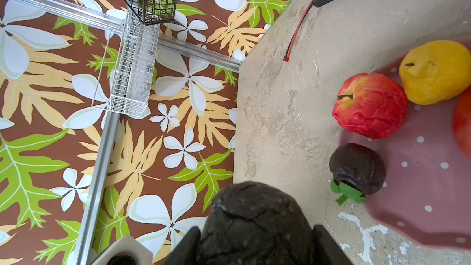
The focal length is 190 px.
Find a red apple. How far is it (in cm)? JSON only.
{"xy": [370, 107], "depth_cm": 20.1}
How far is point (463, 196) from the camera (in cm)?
17.6
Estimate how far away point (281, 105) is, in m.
0.484
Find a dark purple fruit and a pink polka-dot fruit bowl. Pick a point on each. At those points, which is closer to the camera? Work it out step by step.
Dark purple fruit: pixel (357, 165), depth ≈ 21.5 cm
Pink polka-dot fruit bowl: pixel (442, 200), depth ≈ 18.9 cm
Depths: 18.9 < 21.5
Closer: pink polka-dot fruit bowl
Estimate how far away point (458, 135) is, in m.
0.154
